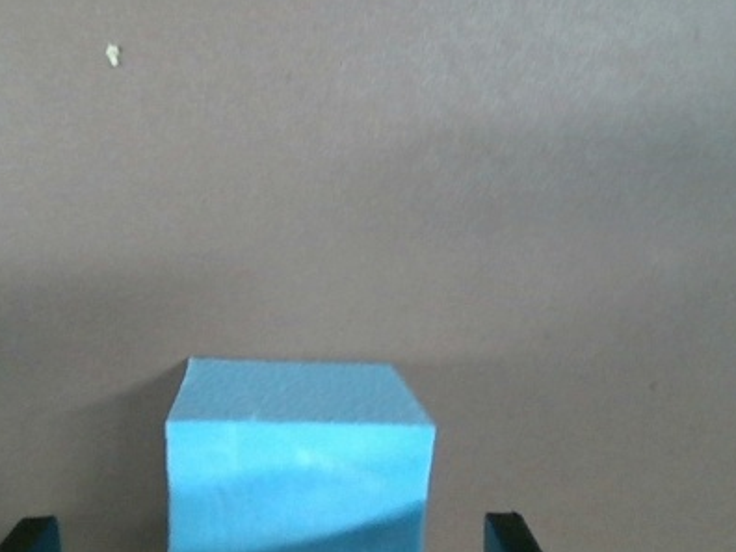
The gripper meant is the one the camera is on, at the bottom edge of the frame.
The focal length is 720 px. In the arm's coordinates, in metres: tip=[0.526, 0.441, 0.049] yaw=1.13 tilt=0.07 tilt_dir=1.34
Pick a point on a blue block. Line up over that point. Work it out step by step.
Blue block: at (296, 523)
Spot straight below the gripper: (273, 526)
Gap right in the image ≈ 0.005 m
Gap up in the image ≈ 0.007 m
Image right, in the arm's axes = (cos(yaw), sin(yaw)) = (cos(1.13), sin(1.13)) = (0.427, 0.904)
Image up, in the arm's axes = (-sin(yaw), cos(yaw)) = (-0.904, 0.427)
Move = gap right × image right + gap up × image up = 0.005 × (0.427, 0.904) + 0.007 × (-0.904, 0.427) = (-0.004, 0.008) m
Goal = tip + move = (0.526, 0.441) + (-0.004, 0.008) = (0.522, 0.449) m
Distance to move = √((-0.004)² + 0.008²) = 0.009 m
Lined up already (within 0.02 m)? 0.009 < 0.02, so yes
